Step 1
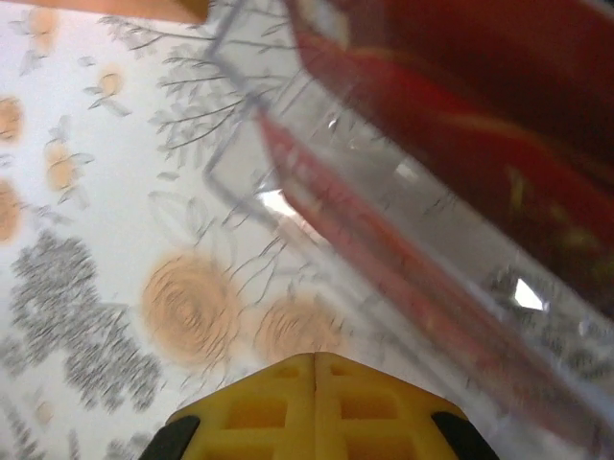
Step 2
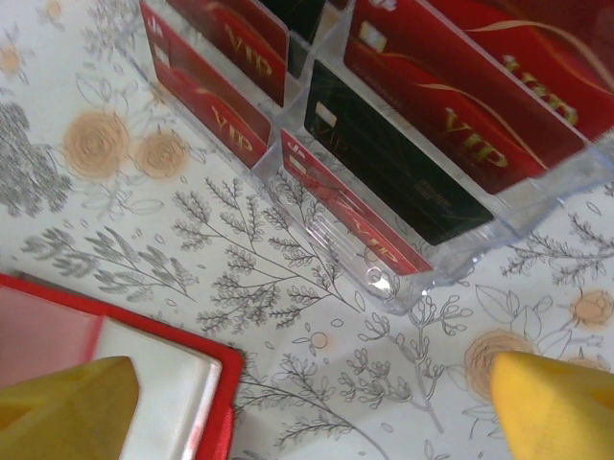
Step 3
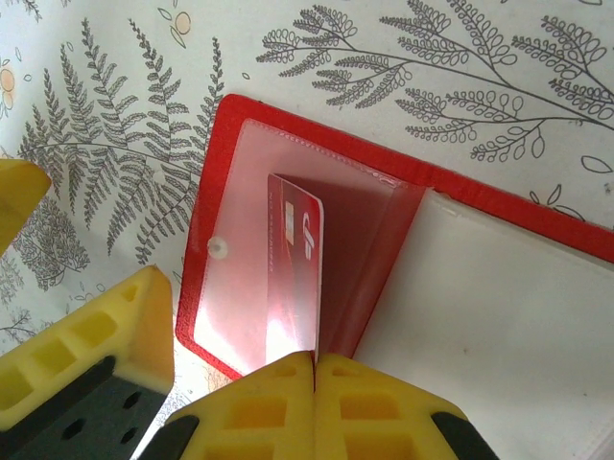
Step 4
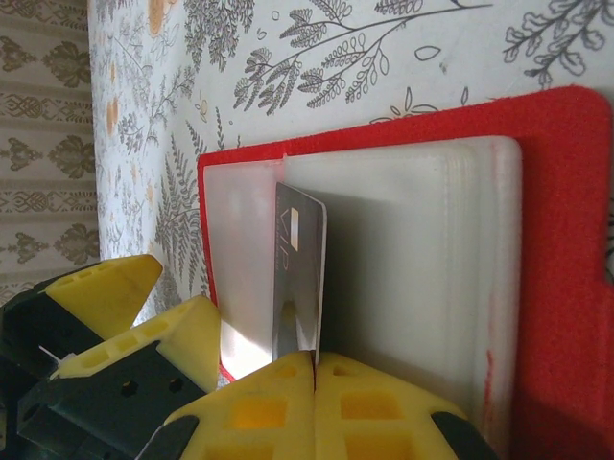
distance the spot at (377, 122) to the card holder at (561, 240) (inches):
2.0
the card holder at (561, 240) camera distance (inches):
2.4
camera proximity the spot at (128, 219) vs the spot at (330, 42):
spot at (330, 42)
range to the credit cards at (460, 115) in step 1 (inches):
3.9
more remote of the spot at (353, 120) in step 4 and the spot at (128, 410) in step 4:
spot at (128, 410) in step 4
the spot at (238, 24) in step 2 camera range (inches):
6.1
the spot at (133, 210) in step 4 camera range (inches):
13.5
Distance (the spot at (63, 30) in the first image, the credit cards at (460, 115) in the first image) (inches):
5.9
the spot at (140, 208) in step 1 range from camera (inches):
5.4
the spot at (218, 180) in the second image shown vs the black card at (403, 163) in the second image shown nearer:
black card at (403, 163) in the second image shown
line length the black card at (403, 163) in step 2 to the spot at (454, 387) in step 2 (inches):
5.0
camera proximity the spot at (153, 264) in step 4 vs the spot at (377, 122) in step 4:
spot at (377, 122) in step 4
